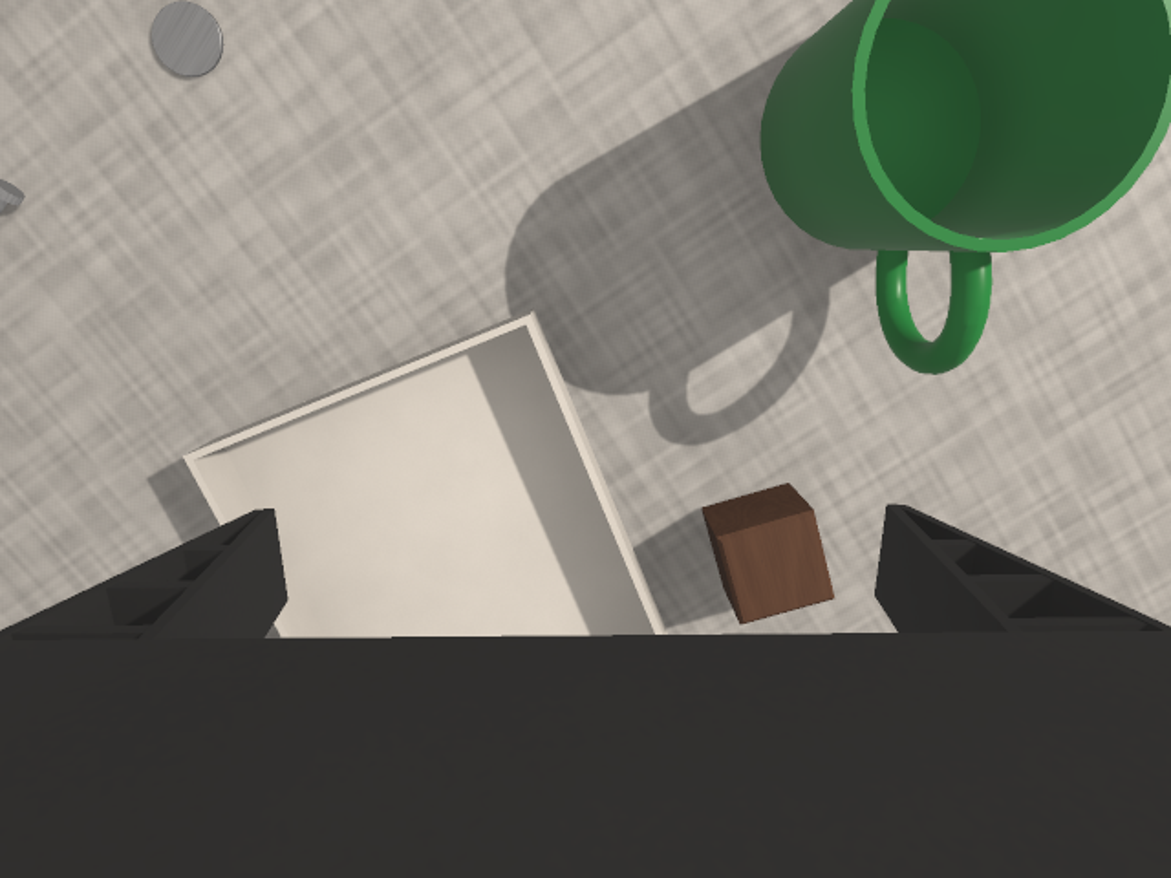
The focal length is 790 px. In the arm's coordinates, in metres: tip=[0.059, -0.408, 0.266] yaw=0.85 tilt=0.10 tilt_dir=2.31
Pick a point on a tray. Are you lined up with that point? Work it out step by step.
Tray: pixel (438, 502)
Where the gripper would land: (574, 372)
Error right in the picture ≈ -0.053 m
Error up in the picture ≈ -0.049 m
Picture right, in the arm's axes = (cos(yaw), sin(yaw)) = (cos(0.85), sin(0.85)) = (0.660, 0.751)
Picture up, in the arm's axes = (-sin(yaw), cos(yaw)) = (-0.751, 0.660)
Move = error right · picture right + error up · picture up = -0.053 · (0.660, 0.751) + (-0.049) · (-0.751, 0.660) = (0.002, -0.072) m
Goal = tip + move = (0.059, -0.408) + (0.002, -0.072) = (0.061, -0.480) m
Distance to move = √(0.002² + (-0.072)²) = 0.072 m
Lined up (within 0.02 m)? 0.072 ≥ 0.02, so no
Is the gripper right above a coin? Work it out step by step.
Coin: pixel (187, 39)
Where the gripper would land: (574, 372)
Error right in the picture ≈ -0.128 m
Error up in the picture ≈ 0.112 m
Picture right, in the arm's axes = (cos(yaw), sin(yaw)) = (cos(0.85), sin(0.85)) = (0.660, 0.751)
Picture up, in the arm's axes = (-sin(yaw), cos(yaw)) = (-0.751, 0.660)
Move = error right · picture right + error up · picture up = -0.128 · (0.660, 0.751) + 0.112 · (-0.751, 0.660) = (-0.169, -0.022) m
Goal = tip + move = (0.059, -0.408) + (-0.169, -0.022) = (-0.110, -0.430) m
Distance to move = √((-0.169)² + (-0.022)²) = 0.170 m
Lined up (within 0.02 m)? 0.170 ≥ 0.02, so no
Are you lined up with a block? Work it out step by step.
Block: pixel (769, 553)
Where the gripper would land: (574, 372)
Error right in the picture ≈ 0.066 m
Error up in the picture ≈ -0.057 m
Picture right, in the arm's axes = (cos(yaw), sin(yaw)) = (cos(0.85), sin(0.85)) = (0.660, 0.751)
Picture up, in the arm's axes = (-sin(yaw), cos(yaw)) = (-0.751, 0.660)
Move = error right · picture right + error up · picture up = 0.066 · (0.660, 0.751) + (-0.057) · (-0.751, 0.660) = (0.086, 0.012) m
Goal = tip + move = (0.059, -0.408) + (0.086, 0.012) = (0.145, -0.396) m
Distance to move = √(0.086² + 0.012²) = 0.087 m
Lined up (within 0.02 m)? 0.087 ≥ 0.02, so no
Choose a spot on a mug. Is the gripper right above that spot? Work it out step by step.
Mug: pixel (965, 138)
Where the gripper would land: (574, 372)
Error right in the picture ≈ 0.134 m
Error up in the picture ≈ 0.082 m
Picture right, in the arm's axes = (cos(yaw), sin(yaw)) = (cos(0.85), sin(0.85)) = (0.660, 0.751)
Picture up, in the arm's axes = (-sin(yaw), cos(yaw)) = (-0.751, 0.660)
Move = error right · picture right + error up · picture up = 0.134 · (0.660, 0.751) + 0.082 · (-0.751, 0.660) = (0.027, 0.155) m
Goal = tip + move = (0.059, -0.408) + (0.027, 0.155) = (0.086, -0.253) m
Distance to move = √(0.027² + 0.155²) = 0.157 m
Lined up (within 0.02 m)? 0.157 ≥ 0.02, so no
